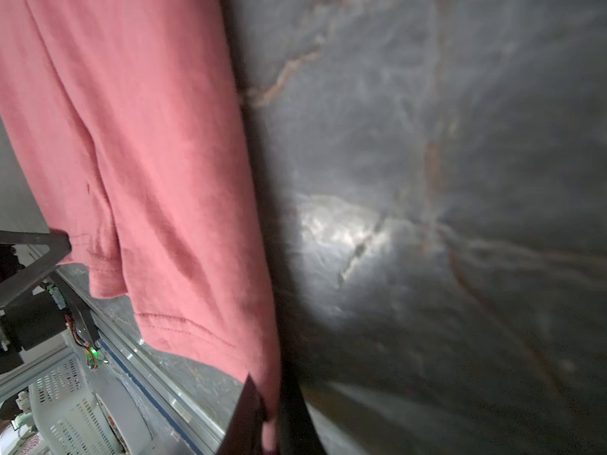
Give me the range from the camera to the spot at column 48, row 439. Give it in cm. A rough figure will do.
52 cm.
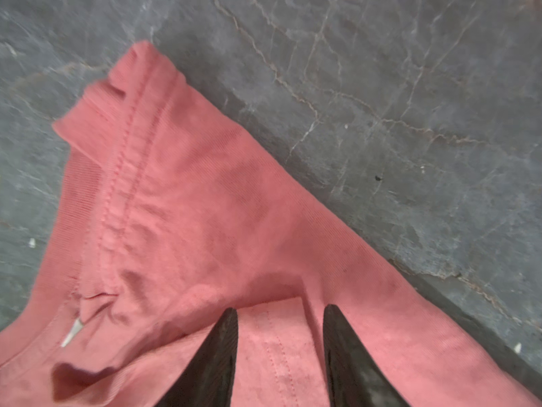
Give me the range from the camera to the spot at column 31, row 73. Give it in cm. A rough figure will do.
11 cm.
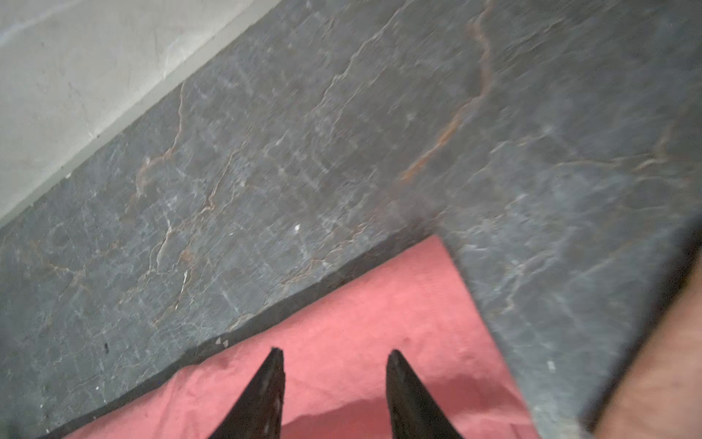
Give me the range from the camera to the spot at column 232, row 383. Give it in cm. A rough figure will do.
18 cm.
